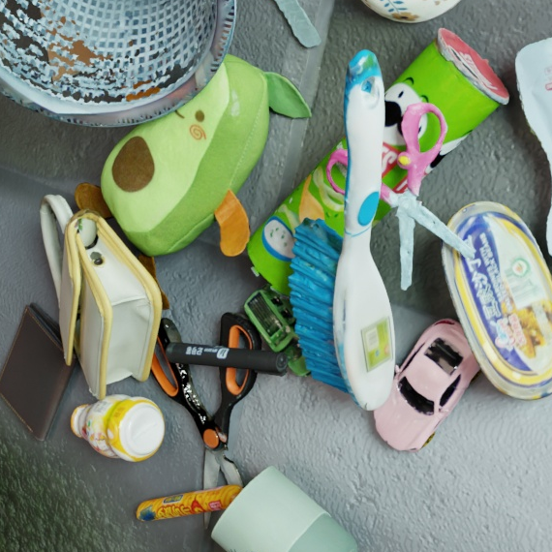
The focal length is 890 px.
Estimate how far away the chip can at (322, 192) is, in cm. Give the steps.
Edges: (480, 57), (272, 288)
Actual size across the view ≈ 24.3 cm
Size in pixels = sqrt((480 - 272)^2 + (288 - 57)^2) = 311 px
Distance from the camera = focal length * actual size / size in pixels = 890 * 24.3 / 311 = 69.5 cm
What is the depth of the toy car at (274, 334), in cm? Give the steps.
Edges: (252, 293), (309, 374)
Actual size across the view ≈ 8.6 cm
Size in pixels = sqrt((309 - 252)^2 + (374 - 293)^2) = 99 px
Distance from the camera = focal length * actual size / size in pixels = 890 * 8.6 / 99 = 77.3 cm
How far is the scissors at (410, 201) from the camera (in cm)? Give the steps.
Edges: (428, 102), (463, 256)
Actual size across the view ≈ 11.3 cm
Size in pixels = sqrt((463 - 428)^2 + (256 - 102)^2) = 158 px
Distance from the camera = focal length * actual size / size in pixels = 890 * 11.3 / 158 = 63.7 cm
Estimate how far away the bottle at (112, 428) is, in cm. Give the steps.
Edges: (70, 428), (165, 428)
Actual size across the view ≈ 9.4 cm
Size in pixels = 165 - 70 = 95 px
Distance from the camera = focal length * actual size / size in pixels = 890 * 9.4 / 95 = 88.1 cm
